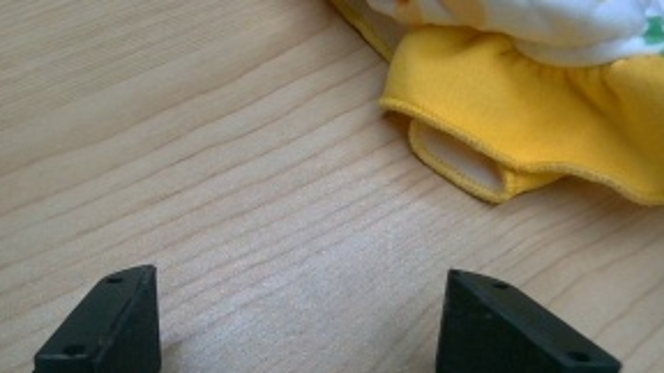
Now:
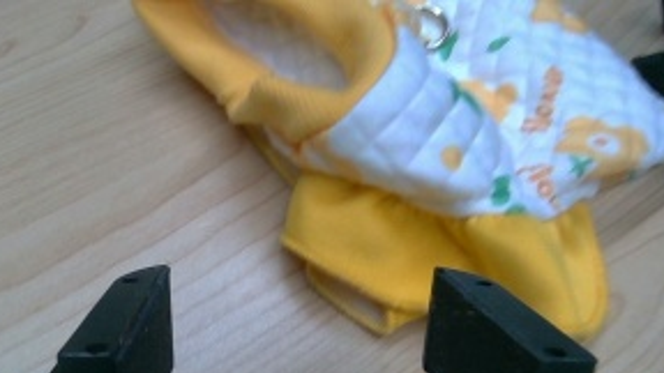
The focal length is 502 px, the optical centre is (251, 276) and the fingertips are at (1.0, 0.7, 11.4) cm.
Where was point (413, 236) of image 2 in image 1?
[536, 96]
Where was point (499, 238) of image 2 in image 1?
[654, 77]
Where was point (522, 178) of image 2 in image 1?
out of view
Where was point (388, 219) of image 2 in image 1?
[508, 76]
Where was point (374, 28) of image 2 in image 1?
out of view
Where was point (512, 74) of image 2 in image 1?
out of view
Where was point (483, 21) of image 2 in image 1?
out of view
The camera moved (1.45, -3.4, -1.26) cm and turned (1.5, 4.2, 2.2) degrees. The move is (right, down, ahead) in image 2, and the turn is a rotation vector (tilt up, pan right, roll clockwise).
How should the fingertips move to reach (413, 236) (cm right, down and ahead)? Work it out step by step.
Match in image 1: (536, 96)
Lens distortion: small
With the camera's turn undone = (536, 96) rotated by (-1.5, -4.2, -2.2) degrees = (481, 107)
Shift in y = 107 - 236 = -129 px
Pixels from centre = 107 - 276 = -169 px
Depth = (focal length * move down - pixels from centre * move ahead) / shift = (502 * (-3.4) - (-169) * (-1.26)) / (-129) = (-1706.8 - 212.94) / (-129) = -1919.74 / (-129) = 14.9 cm
Right of the camera = (x - centre x) * depth / focal length = (413 - 251) * 14.9 / 502 = 4.8 cm
Down from the camera = (y - centre y) * depth / focal length = (236 - 276) * 14.9 / 502 = -1.2 cm
From the fingertips = (right, down, depth) - fingertips = (4.8, -1.2, 14.9) - (1.0, 0.7, 11.4) = (3.8, -1.9, 3.5) cm
Would closing now pinch that exact spot? no
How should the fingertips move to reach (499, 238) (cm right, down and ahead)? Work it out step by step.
Match in image 1: (654, 77)
Lens distortion: small
With the camera's turn undone = (654, 77) rotated by (-1.5, -4.2, -2.2) degrees = (586, 88)
Shift in y = 88 - 238 = -150 px
Pixels from centre = 88 - 276 = -188 px
Depth = (focal length * move down - pixels from centre * move ahead) / shift = (502 * (-3.4) - (-188) * (-1.26)) / (-150) = (-1706.8 - 236.88) / (-150) = -1943.68 / (-150) = 13.0 cm
Right of the camera = (x - centre x) * depth / focal length = (499 - 251) * 13.0 / 502 = 6.4 cm
Down from the camera = (y - centre y) * depth / focal length = (238 - 276) * 13.0 / 502 = -1.0 cm
From the fingertips = (right, down, depth) - fingertips = (6.4, -1.0, 13.0) - (1.0, 0.7, 11.4) = (5.4, -1.7, 1.6) cm
Would closing now pinch that exact spot? no
